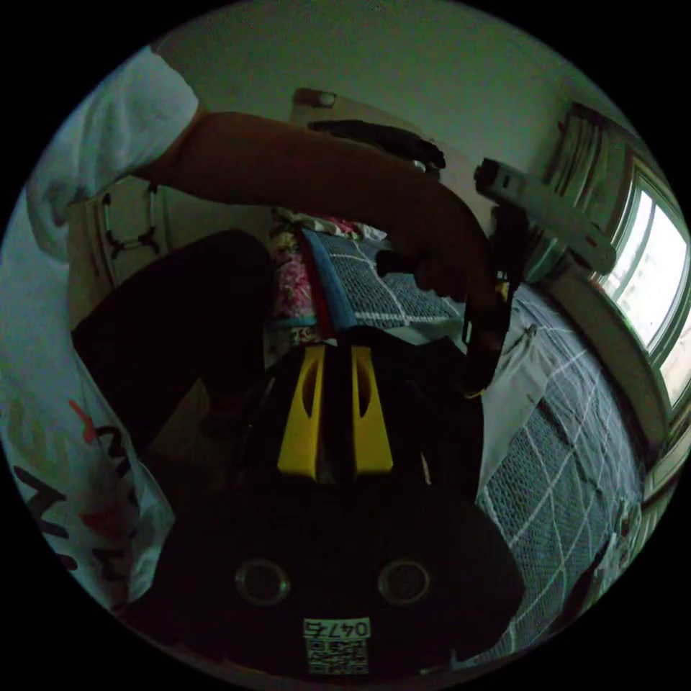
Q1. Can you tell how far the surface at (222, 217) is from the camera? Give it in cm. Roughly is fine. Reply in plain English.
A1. The surface at (222, 217) sits about 97 cm away.

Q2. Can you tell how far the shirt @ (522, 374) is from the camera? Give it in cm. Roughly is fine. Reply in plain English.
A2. The shirt @ (522, 374) sits about 40 cm away.

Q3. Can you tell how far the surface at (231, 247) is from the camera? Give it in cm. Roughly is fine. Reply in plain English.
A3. The surface at (231, 247) sits about 29 cm away.

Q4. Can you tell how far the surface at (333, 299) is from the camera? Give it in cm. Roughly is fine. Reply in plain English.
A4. The surface at (333, 299) sits about 38 cm away.

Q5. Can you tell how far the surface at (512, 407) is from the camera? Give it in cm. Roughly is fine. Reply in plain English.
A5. The surface at (512, 407) sits about 33 cm away.

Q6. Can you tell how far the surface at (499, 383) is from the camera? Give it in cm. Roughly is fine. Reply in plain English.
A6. The surface at (499, 383) sits about 36 cm away.

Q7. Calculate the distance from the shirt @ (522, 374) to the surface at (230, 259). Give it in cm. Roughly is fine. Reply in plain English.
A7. My estimate is 69 cm.

